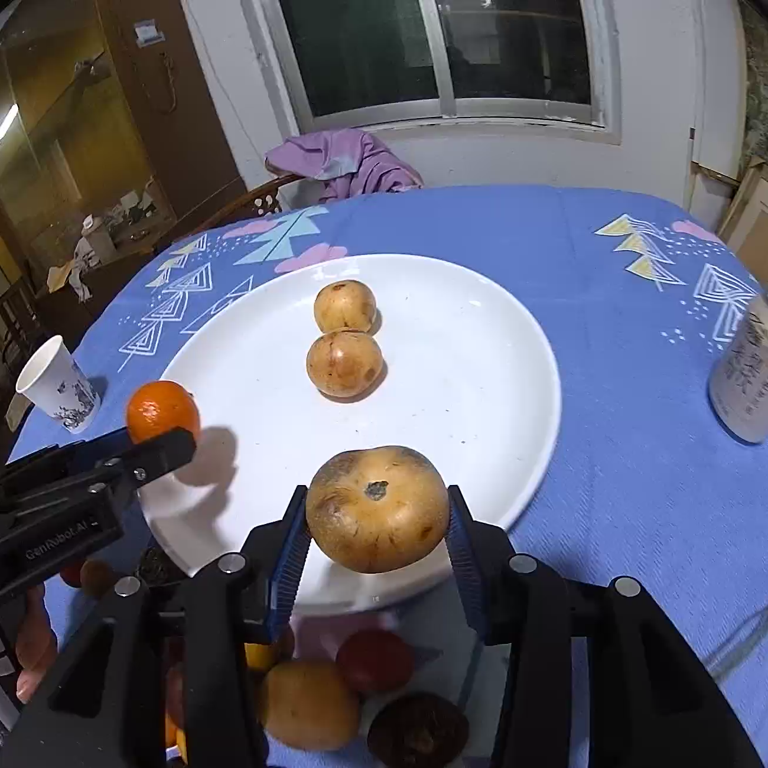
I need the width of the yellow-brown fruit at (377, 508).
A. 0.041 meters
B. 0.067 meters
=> A. 0.041 meters
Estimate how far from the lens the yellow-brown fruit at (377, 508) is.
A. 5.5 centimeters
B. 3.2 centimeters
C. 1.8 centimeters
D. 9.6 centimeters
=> D. 9.6 centimeters
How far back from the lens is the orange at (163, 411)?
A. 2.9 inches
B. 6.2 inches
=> B. 6.2 inches
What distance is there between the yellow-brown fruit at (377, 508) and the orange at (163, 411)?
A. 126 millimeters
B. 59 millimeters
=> A. 126 millimeters
